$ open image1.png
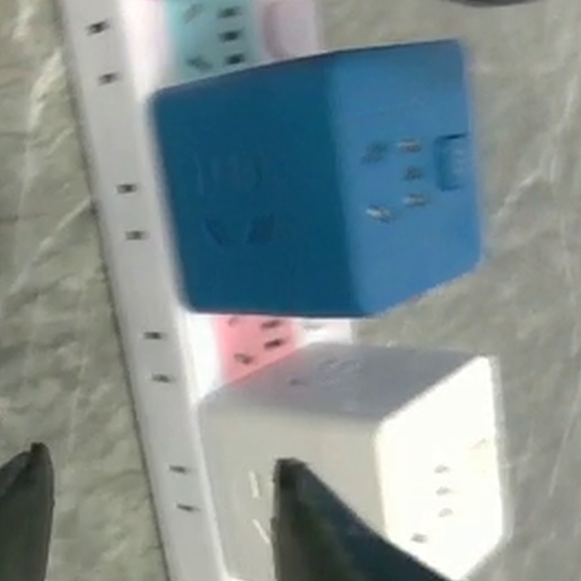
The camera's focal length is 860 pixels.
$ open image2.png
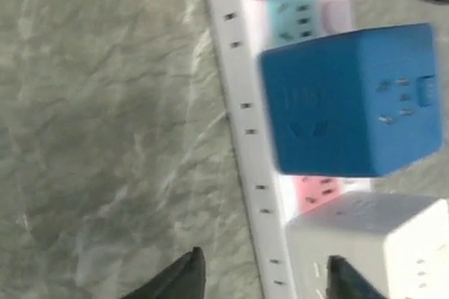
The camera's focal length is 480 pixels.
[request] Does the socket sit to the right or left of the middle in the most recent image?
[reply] right
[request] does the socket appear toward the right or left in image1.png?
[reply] right
